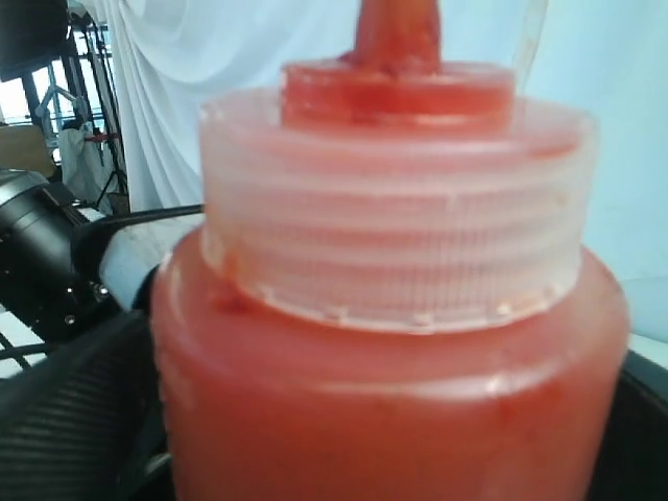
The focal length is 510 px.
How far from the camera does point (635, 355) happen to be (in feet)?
0.310

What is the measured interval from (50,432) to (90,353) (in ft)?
0.055

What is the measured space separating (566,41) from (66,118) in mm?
3550

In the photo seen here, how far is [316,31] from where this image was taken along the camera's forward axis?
0.836 metres

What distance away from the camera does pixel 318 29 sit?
2.725 feet

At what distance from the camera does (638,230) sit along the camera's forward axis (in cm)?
55.9

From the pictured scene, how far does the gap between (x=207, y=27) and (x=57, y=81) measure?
2.815m

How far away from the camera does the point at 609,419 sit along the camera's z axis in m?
0.100

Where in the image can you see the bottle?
[397,313]

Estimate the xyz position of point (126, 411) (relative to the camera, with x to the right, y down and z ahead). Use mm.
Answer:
(-47, 42, 119)

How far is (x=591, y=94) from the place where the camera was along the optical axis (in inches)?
21.74

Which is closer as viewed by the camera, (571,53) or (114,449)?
(114,449)

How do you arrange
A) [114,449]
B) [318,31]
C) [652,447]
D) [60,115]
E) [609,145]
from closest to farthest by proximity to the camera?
[652,447] < [114,449] < [609,145] < [318,31] < [60,115]

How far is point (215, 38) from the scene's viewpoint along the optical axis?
1.021 metres

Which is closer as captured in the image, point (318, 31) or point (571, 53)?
point (571, 53)

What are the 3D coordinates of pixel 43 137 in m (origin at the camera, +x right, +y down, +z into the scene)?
(-1.870, -0.600, 3.353)

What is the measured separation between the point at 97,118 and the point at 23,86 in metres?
0.566

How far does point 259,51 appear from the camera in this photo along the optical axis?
944mm
